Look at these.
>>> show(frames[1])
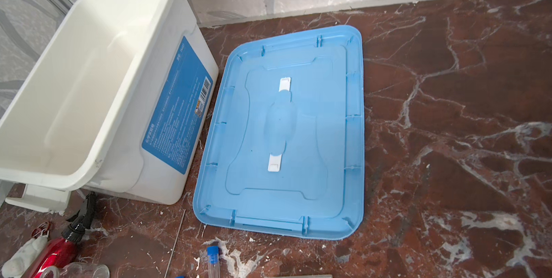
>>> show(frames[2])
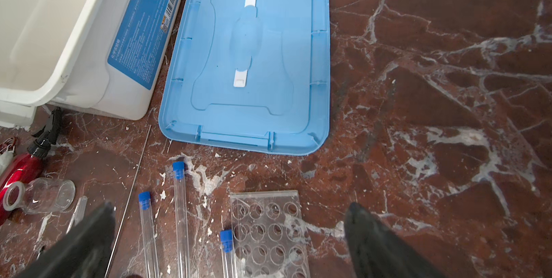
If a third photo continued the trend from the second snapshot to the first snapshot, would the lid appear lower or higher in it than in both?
lower
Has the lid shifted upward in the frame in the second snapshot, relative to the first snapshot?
yes
